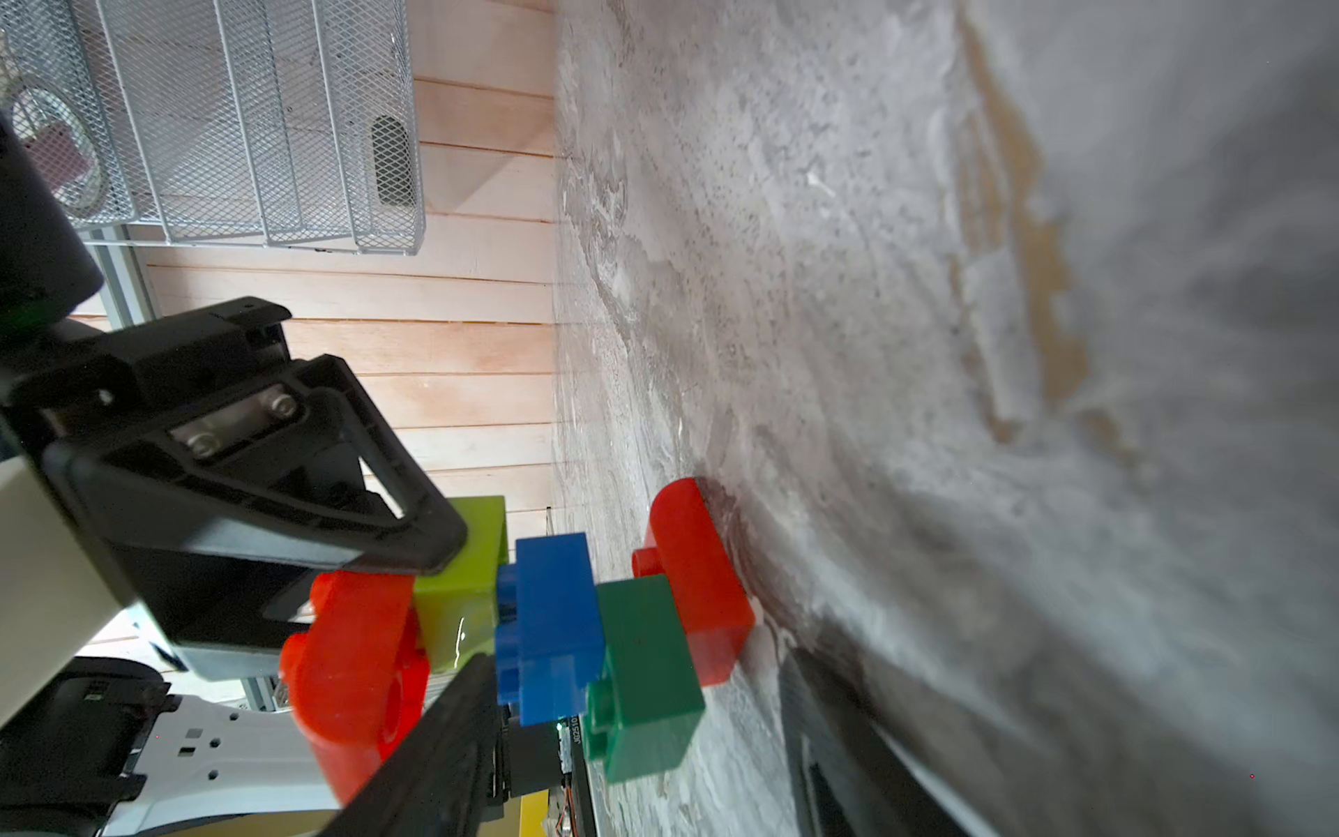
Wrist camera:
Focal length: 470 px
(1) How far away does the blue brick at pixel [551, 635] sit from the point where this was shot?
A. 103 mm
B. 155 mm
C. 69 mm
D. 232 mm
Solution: A
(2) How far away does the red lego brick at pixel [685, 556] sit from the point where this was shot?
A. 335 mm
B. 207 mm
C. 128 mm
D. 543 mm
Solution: C
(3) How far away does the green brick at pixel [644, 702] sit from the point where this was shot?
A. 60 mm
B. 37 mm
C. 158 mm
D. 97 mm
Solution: D
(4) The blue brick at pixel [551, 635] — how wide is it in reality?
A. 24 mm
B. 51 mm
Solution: A
